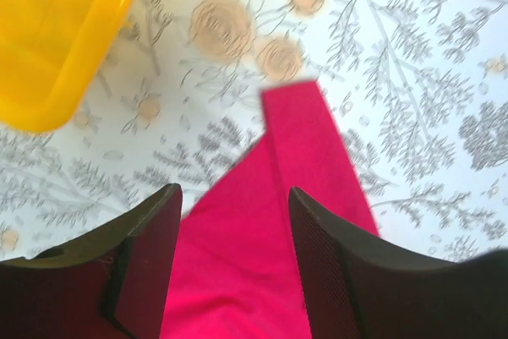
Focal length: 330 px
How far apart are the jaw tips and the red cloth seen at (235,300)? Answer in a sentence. The red cloth seen at (235,300) is located 14.1 cm from the end effector's fingertips.
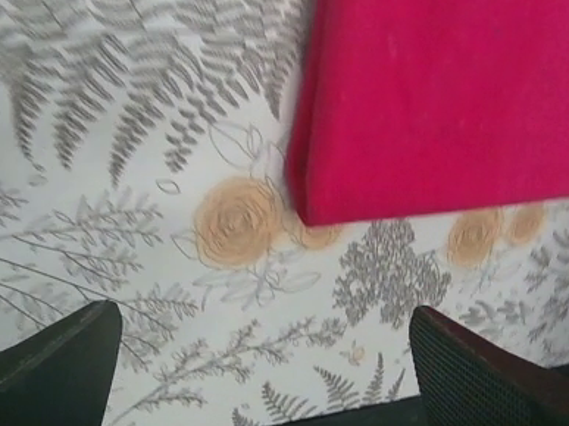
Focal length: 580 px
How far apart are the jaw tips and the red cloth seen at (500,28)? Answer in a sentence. The red cloth seen at (500,28) is located 17.6 cm from the end effector's fingertips.
